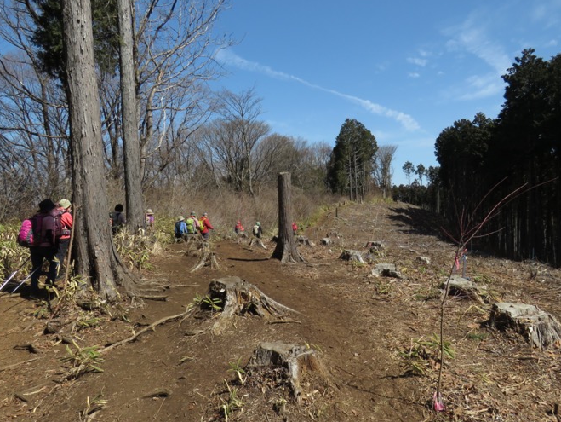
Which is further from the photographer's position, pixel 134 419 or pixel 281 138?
pixel 281 138

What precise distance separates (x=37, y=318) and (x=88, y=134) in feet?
8.85

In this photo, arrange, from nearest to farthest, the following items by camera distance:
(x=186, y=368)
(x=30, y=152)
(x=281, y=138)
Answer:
(x=186, y=368)
(x=30, y=152)
(x=281, y=138)

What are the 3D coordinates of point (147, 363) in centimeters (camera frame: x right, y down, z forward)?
(-142, 163, 391)

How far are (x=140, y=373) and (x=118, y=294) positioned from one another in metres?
1.98

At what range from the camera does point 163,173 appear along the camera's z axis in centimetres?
2331

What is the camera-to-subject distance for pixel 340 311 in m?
5.24

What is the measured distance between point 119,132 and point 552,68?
26.4 metres

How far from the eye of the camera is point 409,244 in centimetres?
1745

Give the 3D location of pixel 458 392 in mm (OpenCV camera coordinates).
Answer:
(1608, 1636, 3226)

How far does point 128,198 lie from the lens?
9.63 metres

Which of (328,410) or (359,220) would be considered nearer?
(328,410)

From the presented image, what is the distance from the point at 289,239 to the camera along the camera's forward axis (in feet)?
28.2

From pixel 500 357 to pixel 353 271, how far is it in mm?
3848

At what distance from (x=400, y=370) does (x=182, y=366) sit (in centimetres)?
222

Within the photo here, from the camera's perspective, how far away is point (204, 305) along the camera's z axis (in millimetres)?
4831

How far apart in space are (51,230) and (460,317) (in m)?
6.23

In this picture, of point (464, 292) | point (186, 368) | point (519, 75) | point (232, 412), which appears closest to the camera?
point (232, 412)

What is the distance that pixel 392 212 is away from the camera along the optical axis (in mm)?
34560

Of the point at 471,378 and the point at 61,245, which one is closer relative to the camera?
the point at 471,378

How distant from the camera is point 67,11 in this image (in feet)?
17.4

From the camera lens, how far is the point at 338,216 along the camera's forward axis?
28640 mm

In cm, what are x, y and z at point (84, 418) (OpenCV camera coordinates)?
(-165, 174, 311)
